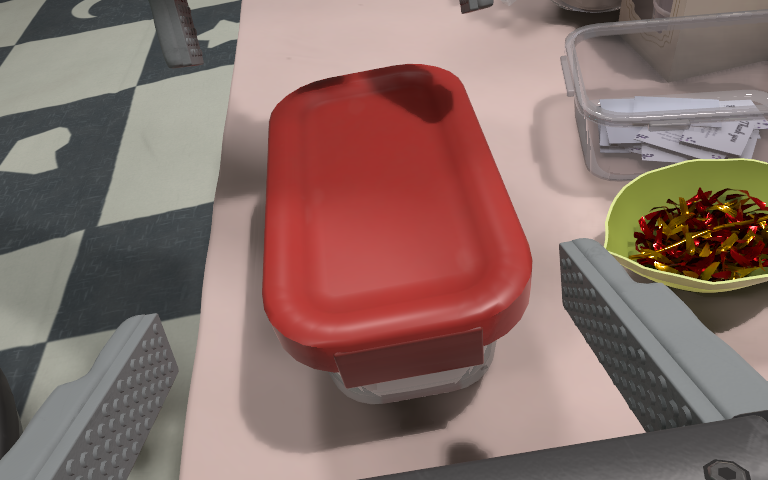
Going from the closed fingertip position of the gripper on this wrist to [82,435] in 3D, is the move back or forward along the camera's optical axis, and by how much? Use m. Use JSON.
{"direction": "back", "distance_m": 0.046}

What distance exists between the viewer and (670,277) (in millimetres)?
230

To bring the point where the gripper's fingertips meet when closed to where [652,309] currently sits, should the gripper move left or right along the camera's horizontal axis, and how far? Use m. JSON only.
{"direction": "right", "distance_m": 0.061}

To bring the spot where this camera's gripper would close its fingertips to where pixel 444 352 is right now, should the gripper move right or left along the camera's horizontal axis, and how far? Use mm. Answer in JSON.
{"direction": "right", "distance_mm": 26}

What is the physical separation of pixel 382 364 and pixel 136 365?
0.270 ft

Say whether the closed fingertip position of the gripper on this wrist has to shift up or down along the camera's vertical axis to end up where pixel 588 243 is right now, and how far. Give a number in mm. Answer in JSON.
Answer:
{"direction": "up", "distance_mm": 18}

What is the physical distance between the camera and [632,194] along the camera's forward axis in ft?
0.885

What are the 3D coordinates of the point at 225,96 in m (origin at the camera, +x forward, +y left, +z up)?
(1.061, 0.288, 0.261)

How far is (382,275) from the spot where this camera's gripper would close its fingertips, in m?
0.048

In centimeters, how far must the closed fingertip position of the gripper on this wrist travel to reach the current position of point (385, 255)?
5.6

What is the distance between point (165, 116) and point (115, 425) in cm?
100.6

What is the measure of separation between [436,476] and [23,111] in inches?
51.33

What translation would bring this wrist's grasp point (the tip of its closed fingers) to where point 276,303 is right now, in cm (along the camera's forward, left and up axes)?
(4.0, 3.2, -0.3)

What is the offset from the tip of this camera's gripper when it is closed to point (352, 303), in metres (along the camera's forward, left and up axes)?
(0.041, 0.005, -0.003)

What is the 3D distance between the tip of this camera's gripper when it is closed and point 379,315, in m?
0.031

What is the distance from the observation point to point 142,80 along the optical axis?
45.29 inches

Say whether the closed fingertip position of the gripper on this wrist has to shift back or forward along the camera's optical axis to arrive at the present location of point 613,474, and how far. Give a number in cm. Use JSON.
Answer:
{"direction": "back", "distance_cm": 9.5}

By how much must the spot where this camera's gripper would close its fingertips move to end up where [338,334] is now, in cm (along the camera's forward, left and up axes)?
(2.7, 0.9, -1.2)

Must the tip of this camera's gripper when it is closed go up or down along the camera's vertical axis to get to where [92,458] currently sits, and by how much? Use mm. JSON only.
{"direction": "down", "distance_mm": 25}

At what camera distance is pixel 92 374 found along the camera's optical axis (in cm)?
13.5
